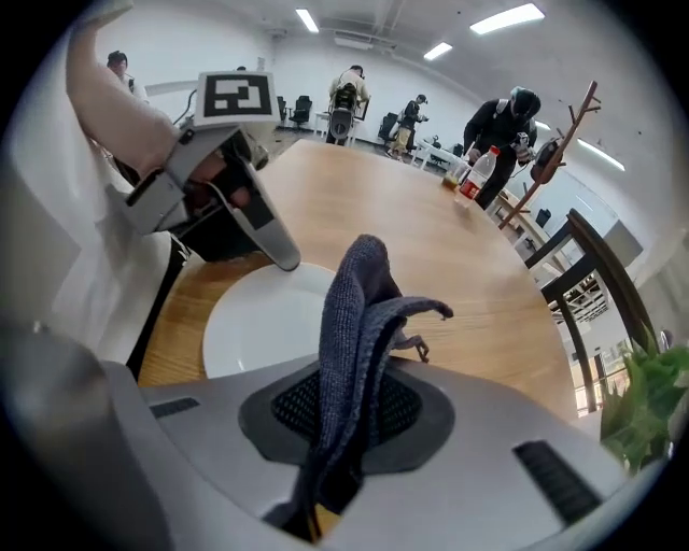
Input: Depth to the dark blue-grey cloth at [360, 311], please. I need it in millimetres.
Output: Estimated at 85 mm.
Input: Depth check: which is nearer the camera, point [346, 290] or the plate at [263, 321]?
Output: Looks like point [346, 290].
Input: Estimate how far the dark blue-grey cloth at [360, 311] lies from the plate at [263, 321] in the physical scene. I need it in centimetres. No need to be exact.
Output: 10 cm or so.
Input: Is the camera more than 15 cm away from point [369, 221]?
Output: Yep.
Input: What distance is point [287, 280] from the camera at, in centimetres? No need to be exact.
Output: Estimated at 16 cm.
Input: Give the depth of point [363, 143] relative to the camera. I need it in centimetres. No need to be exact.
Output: I'd estimate 387 cm.
